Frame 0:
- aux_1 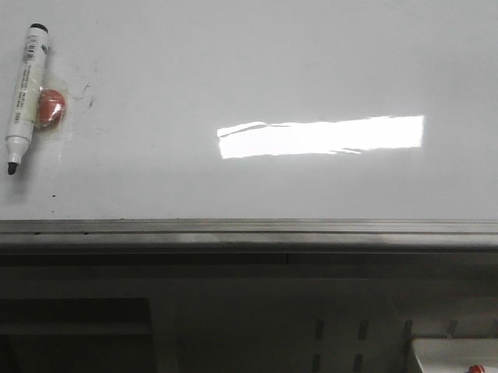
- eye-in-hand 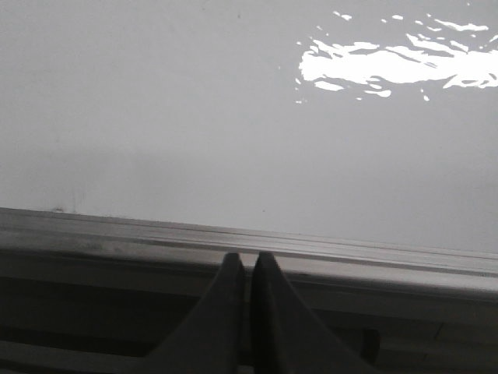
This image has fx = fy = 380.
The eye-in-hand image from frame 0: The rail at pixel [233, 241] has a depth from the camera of 0.184 metres.
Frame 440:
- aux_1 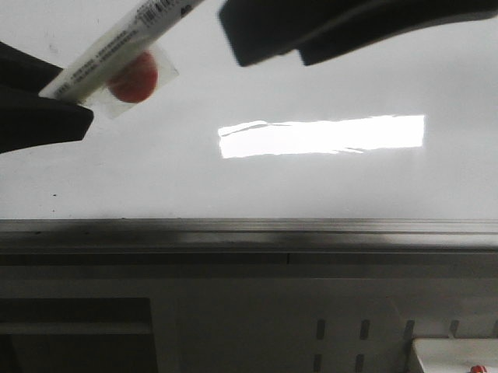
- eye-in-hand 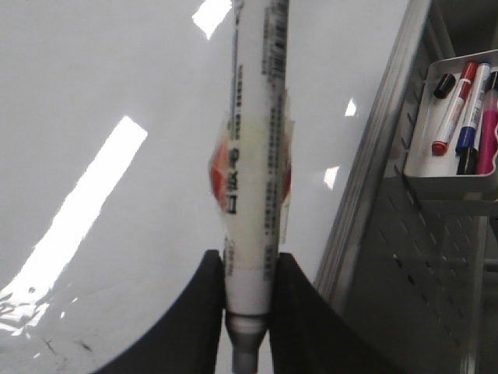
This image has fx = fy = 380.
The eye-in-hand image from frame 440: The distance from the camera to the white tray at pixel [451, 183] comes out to 0.401 metres.
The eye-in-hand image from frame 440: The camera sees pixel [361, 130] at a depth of 0.270 metres.
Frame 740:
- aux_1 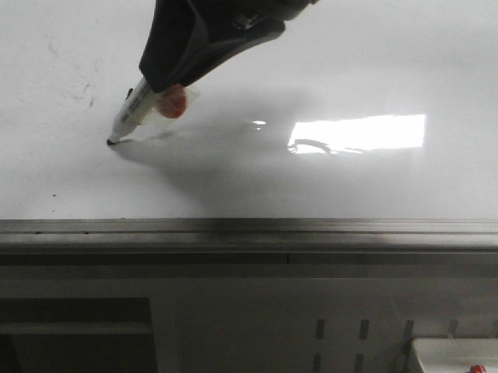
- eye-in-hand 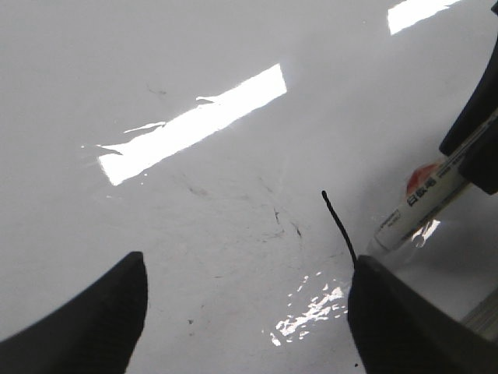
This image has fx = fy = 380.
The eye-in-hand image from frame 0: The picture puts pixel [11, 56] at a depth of 0.208 metres.
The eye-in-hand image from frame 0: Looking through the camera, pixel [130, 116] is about 0.200 metres away.
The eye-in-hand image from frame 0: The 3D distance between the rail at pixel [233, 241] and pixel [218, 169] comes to 0.037 metres.
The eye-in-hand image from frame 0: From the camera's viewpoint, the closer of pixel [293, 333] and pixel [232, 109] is pixel [293, 333].
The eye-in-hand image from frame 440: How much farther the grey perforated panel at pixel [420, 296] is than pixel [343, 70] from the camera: 0.126 metres.
